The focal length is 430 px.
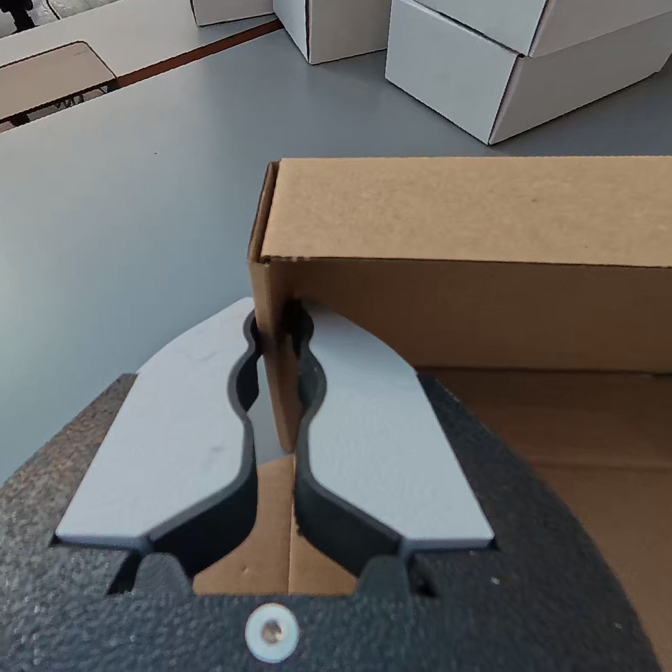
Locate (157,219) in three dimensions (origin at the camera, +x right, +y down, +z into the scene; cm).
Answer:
(-11.0, -7.0, 24.7)

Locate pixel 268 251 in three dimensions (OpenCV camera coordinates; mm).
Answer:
(-15, -18, 91)

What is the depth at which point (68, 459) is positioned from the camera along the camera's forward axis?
0.222ft

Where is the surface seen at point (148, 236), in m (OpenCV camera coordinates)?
(-0.112, -0.058, 0.238)

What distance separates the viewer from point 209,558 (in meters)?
0.070

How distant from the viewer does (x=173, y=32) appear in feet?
1.258

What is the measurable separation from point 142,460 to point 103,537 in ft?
0.046

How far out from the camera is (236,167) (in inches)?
10.84

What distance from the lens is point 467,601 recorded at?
0.191 ft

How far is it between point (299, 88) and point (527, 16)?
0.162m

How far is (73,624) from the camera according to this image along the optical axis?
0.149 feet

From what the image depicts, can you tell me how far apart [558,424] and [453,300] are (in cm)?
7.3

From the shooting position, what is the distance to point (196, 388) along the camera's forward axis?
86mm

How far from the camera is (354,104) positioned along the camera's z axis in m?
0.316

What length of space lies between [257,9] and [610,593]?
0.484m

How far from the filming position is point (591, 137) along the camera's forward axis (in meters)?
0.295

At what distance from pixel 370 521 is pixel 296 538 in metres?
0.101
